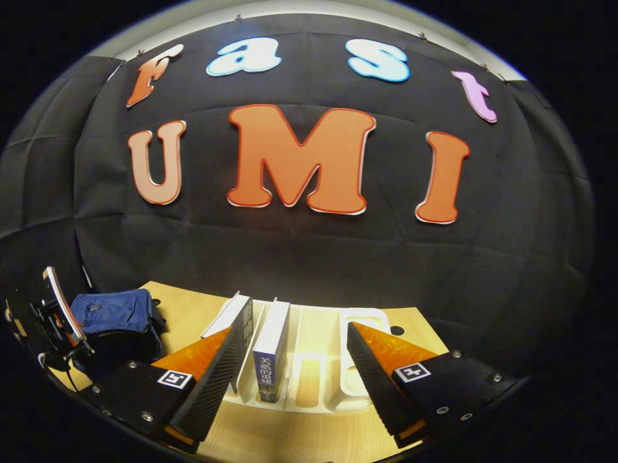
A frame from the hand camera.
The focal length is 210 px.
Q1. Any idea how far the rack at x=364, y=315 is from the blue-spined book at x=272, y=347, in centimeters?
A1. 23.9 cm.

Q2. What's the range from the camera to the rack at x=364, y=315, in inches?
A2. 15.5 in.

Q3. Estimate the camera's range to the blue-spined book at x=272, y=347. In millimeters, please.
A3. 219 mm.

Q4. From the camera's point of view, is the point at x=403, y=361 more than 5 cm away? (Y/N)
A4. Y.

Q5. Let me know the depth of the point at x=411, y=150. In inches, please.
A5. 18.1 in.

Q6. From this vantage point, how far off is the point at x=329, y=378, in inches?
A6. 13.8 in.

